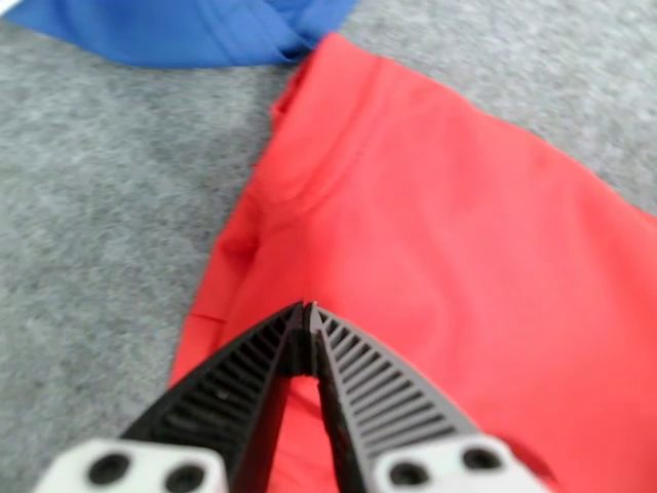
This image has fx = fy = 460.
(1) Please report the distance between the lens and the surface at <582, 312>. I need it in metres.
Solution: It's roughly 0.16 metres from the lens.
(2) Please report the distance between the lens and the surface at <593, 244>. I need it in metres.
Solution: It's roughly 0.17 metres from the lens.
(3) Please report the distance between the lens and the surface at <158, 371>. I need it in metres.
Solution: It's roughly 0.15 metres from the lens.
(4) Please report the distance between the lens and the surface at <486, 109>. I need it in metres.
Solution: It's roughly 0.18 metres from the lens.
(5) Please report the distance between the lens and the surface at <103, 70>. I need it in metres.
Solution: It's roughly 0.18 metres from the lens.
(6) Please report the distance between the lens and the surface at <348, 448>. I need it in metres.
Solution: It's roughly 0.08 metres from the lens.
